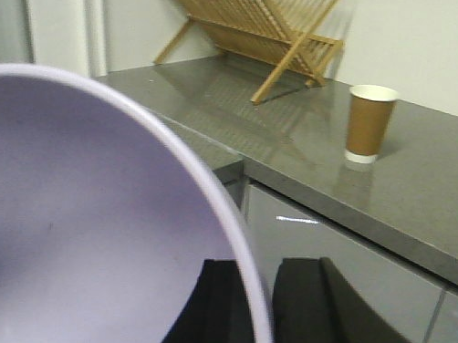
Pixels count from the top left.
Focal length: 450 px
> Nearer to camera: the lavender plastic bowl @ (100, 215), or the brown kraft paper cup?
the lavender plastic bowl
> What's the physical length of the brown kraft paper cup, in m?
0.146 metres
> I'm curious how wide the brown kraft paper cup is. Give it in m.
0.068 metres
